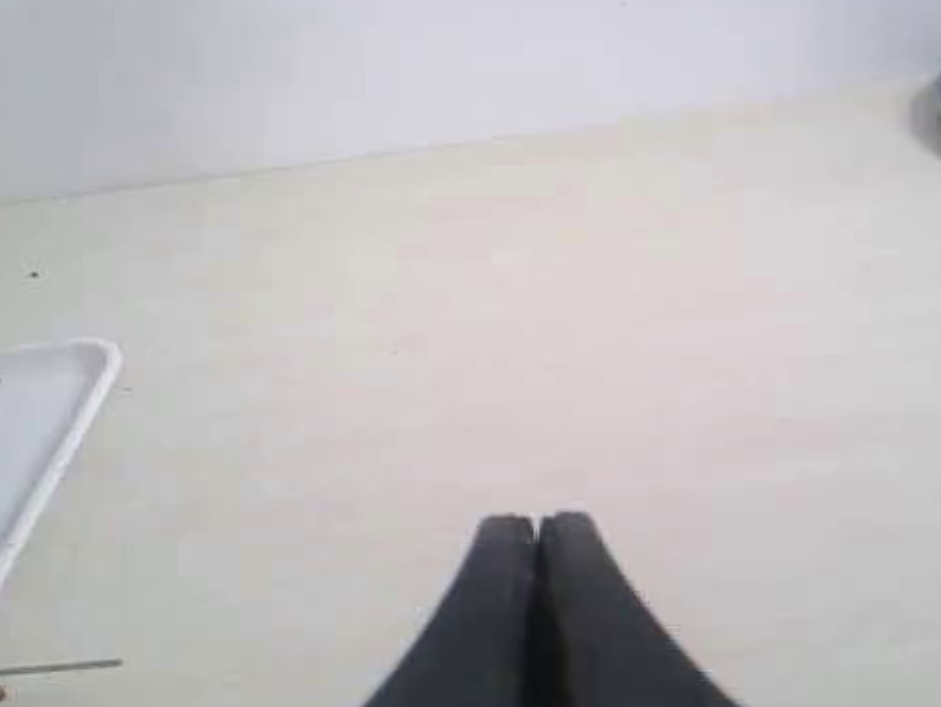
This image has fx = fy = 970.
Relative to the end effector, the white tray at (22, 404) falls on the left.
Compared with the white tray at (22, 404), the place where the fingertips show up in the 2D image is lower.
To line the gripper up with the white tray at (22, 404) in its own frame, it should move 8.9 inches to the left and 4.8 inches down.
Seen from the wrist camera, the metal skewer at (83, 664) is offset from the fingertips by 5.8 inches to the left.
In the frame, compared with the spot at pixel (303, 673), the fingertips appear higher.
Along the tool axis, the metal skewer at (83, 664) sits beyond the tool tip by 6.6 inches.
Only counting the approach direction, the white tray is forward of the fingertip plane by 12.2 inches.
